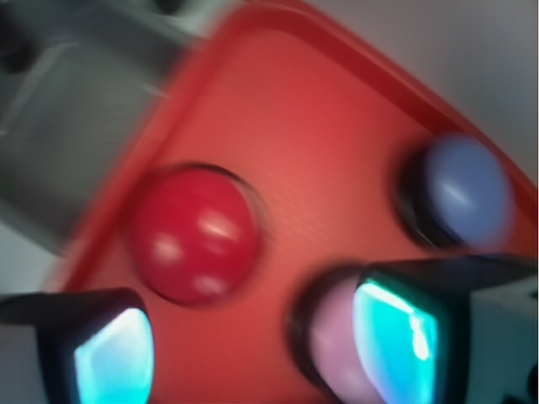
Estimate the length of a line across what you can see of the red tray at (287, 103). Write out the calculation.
Actual span ~ 27.1 cm
Edge pixels: (155, 363), (429, 90)
Span in pixels = sqrt((429 - 155)**2 + (363 - 90)**2) = 387 px
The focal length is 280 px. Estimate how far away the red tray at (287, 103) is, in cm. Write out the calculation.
Distance from the camera = focal length * actual span / span in pixels = 280 * 27.1 / 387 = 19.6 cm
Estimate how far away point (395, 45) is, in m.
0.219
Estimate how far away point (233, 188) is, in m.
0.150
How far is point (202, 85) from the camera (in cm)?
17.7
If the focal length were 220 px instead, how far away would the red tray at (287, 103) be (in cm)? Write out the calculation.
Distance from the camera = focal length * actual span / span in pixels = 220 * 27.1 / 387 = 15.4 cm
